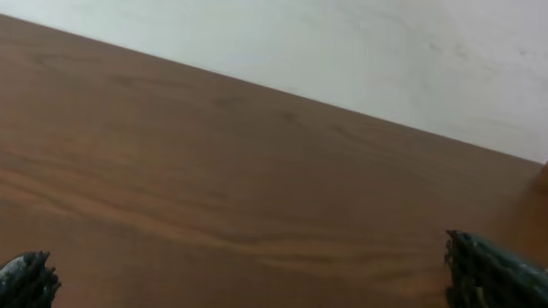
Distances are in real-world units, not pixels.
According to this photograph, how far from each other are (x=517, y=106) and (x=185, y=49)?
523 millimetres

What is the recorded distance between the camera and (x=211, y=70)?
0.603m

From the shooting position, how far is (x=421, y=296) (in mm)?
355

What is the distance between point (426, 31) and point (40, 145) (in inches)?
20.53

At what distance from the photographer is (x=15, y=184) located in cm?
30.3

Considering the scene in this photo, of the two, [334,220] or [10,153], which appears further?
[334,220]

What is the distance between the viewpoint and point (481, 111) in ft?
2.176

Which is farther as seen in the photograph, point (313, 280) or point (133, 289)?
point (313, 280)

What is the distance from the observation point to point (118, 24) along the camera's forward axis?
0.558 meters

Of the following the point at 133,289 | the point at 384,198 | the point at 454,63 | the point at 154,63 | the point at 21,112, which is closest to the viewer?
the point at 133,289

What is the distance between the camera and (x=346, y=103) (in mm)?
645

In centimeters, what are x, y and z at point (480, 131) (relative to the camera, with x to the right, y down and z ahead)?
(33.3, -3.8, 68.3)

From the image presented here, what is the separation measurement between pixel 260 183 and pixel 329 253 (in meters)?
0.098

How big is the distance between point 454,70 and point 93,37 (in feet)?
1.771

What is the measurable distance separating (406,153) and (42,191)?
46.0 centimetres

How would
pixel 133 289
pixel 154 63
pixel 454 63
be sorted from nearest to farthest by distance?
pixel 133 289
pixel 154 63
pixel 454 63

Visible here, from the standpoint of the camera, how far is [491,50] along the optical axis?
609 millimetres

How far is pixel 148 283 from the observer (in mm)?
274

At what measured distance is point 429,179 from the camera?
535mm

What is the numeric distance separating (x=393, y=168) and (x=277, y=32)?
0.246 meters

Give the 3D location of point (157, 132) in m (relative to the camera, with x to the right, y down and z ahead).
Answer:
(-0.126, -0.023, 0.424)

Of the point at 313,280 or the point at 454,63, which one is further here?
the point at 454,63

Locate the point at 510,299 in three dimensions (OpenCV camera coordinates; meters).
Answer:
(0.041, 0.026, 0.076)
